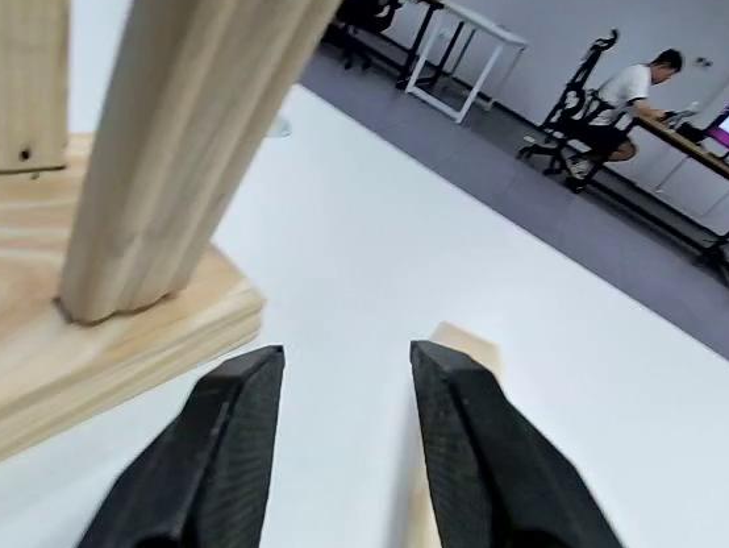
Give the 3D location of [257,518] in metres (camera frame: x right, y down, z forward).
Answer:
(-0.021, 0.047, 0.073)

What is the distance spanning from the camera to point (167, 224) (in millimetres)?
122

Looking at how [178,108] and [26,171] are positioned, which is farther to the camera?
[26,171]

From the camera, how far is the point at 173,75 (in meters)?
0.091

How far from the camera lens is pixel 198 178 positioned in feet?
0.383

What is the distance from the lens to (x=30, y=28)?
14.7cm

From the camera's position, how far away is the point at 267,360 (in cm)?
8.7

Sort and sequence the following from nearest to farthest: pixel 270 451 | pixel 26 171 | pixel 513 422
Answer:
pixel 513 422
pixel 270 451
pixel 26 171

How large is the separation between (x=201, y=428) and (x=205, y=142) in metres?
0.077

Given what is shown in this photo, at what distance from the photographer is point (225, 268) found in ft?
0.593

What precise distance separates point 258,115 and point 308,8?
2.9cm

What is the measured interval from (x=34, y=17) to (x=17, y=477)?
0.514 feet

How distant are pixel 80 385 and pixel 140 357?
0.062ft

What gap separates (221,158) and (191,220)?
0.079 feet

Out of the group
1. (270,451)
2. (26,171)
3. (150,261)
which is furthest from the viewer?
(26,171)

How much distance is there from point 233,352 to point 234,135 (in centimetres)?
10.5

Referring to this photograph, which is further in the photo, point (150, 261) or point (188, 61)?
point (150, 261)

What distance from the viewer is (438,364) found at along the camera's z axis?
7.7cm

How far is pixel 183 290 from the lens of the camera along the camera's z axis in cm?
16.0

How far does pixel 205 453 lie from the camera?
0.190 ft

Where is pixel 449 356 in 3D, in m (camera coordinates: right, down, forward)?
(0.018, 0.017, 0.083)

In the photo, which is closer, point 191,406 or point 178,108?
point 191,406

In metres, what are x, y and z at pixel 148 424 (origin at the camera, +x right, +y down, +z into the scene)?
(-0.081, 0.056, 0.144)
